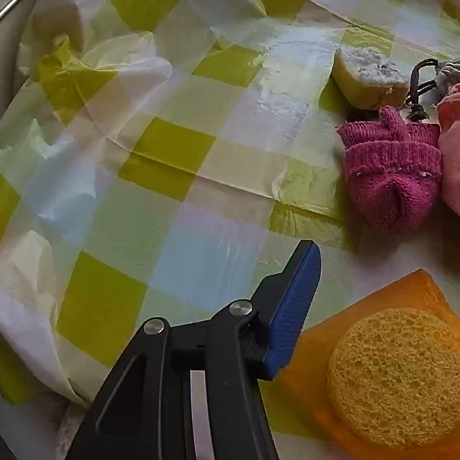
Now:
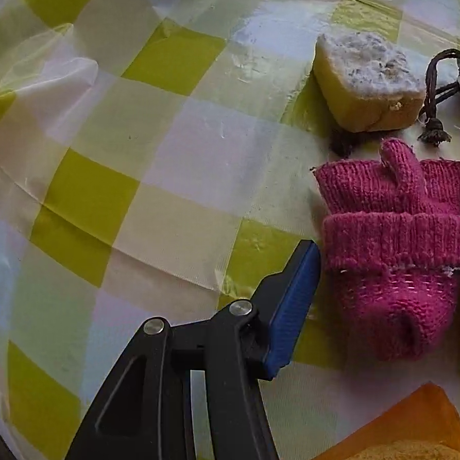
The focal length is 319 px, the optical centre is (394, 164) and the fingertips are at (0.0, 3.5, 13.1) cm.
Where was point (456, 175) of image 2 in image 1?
[430, 131]
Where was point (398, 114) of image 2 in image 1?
[391, 97]
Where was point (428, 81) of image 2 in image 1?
[412, 78]
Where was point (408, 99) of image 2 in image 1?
[397, 86]
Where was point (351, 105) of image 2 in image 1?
[359, 91]
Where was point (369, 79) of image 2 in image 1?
[371, 74]
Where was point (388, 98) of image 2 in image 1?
[384, 86]
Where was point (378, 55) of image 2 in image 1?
[376, 61]
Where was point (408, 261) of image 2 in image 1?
[397, 166]
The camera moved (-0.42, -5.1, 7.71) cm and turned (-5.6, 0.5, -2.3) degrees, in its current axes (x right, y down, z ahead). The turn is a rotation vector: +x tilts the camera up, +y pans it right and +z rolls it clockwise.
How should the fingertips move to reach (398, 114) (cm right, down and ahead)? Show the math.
Match in image 1: (391, 97)
Lens distortion: small
With the camera's turn undone = (391, 97) rotated by (5.6, -0.5, 2.3) degrees = (391, 64)
Shift in y = 64 - 114 = -50 px
Pixels from centre = 64 - 164 = -100 px
Depth = (focal length * move down - pixels from centre * move ahead) / shift = (319 * (-5.1) - (-100) * 7.71) / (-50) = (-1626.9 - (-771)) / (-50) = -855.9 / (-50) = 17.1 cm
Right of the camera = (x - centre x) * depth / focal length = (398 - 394) * 17.1 / 319 = 0.2 cm
Down from the camera = (y - centre y) * depth / focal length = (114 - 164) * 17.1 / 319 = -2.7 cm
Offset = (right, down, depth) - fingertips = (0.2, -2.7, 17.1) - (0.0, 3.5, 13.1) = (0.2, -6.2, 4.0) cm
Would closing now pinch that exact spot? no
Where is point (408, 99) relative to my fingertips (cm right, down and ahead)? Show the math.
Match in image 1: (397, 86)
Lens distortion: small
With the camera's turn undone = (397, 86) rotated by (5.6, -0.5, 2.3) degrees = (398, 52)
Shift in y = 52 - 99 = -47 px
Pixels from centre = 52 - 164 = -112 px
Depth = (focal length * move down - pixels from centre * move ahead) / shift = (319 * (-5.1) - (-112) * 7.71) / (-47) = (-1626.9 - (-863.52)) / (-47) = -763.38 / (-47) = 16.2 cm
Right of the camera = (x - centre x) * depth / focal length = (408 - 394) * 16.2 / 319 = 0.7 cm
Down from the camera = (y - centre y) * depth / focal length = (99 - 164) * 16.2 / 319 = -3.3 cm
Offset = (right, down, depth) - fingertips = (0.7, -3.3, 16.2) - (0.0, 3.5, 13.1) = (0.7, -6.8, 3.1) cm
Would closing now pinch that exact spot? no
